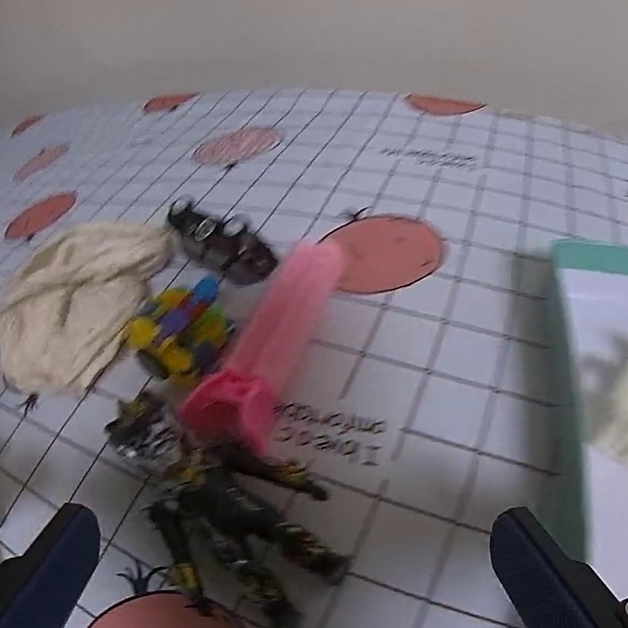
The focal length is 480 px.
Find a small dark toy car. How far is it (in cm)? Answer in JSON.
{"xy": [221, 242], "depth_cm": 22.5}
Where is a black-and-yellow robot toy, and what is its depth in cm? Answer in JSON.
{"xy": [237, 520], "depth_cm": 14.1}
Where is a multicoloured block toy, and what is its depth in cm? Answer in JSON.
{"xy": [183, 327], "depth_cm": 18.6}
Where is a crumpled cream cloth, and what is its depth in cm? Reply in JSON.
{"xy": [75, 312], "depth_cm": 21.1}
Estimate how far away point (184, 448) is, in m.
0.159
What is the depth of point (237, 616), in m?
0.146
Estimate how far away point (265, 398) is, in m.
0.176
